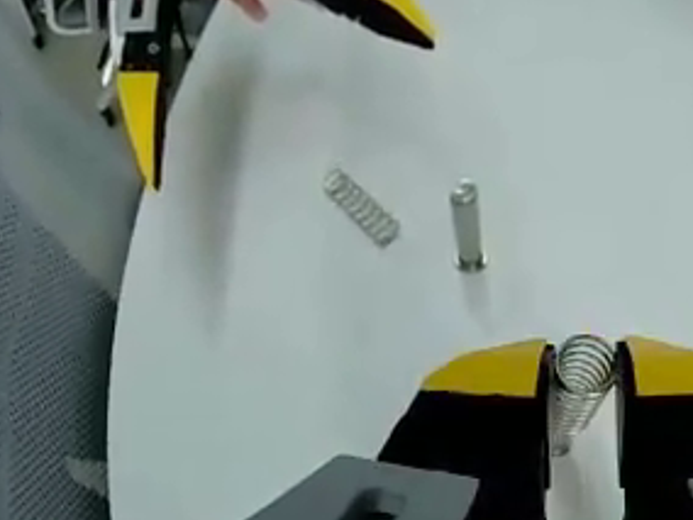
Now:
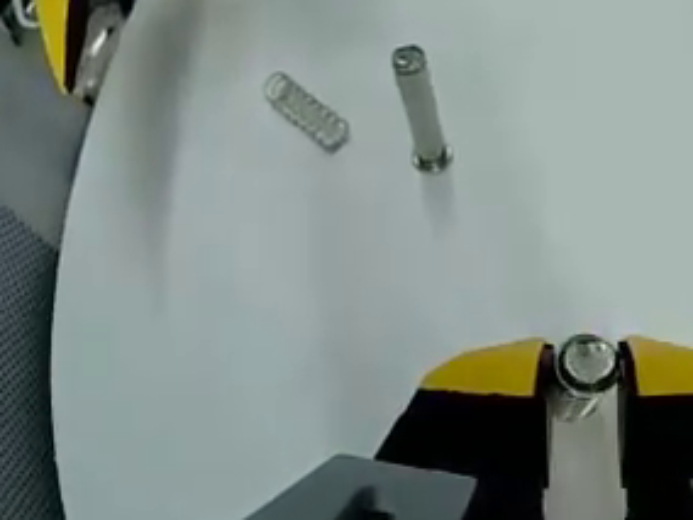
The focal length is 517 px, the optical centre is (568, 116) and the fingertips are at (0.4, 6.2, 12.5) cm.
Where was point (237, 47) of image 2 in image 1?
[293, 129]
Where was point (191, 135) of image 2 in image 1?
[247, 207]
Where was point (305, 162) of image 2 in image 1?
[357, 251]
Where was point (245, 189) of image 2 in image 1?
[303, 268]
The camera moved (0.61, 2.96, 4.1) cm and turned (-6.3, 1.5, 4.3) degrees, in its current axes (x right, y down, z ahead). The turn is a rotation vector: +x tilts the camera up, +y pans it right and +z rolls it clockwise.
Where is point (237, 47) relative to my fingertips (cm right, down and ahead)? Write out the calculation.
In image 1: (293, 129)
Lens distortion: too large to triangulate
Estimated depth ~ 24.3 cm
Right of the camera ~ -18.4 cm
Down from the camera ~ -3.8 cm
Offset = (right, down, depth) - fingertips = (-18.4, -3.8, 24.3) - (0.4, 6.2, 12.5) = (-18.8, -10.0, 11.8) cm
Would closing now pinch that exact spot? no
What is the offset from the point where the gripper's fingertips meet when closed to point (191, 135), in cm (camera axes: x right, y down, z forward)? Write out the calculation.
In image 1: (247, 207)
Lens distortion: too large to triangulate
Estimated depth ~ 20.3 cm
Right of the camera ~ -18.4 cm
Down from the camera ~ 0.9 cm
Offset = (right, down, depth) - fingertips = (-18.4, 0.9, 20.3) - (0.4, 6.2, 12.5) = (-18.8, -5.3, 7.8) cm
Would closing now pinch that exact spot? no
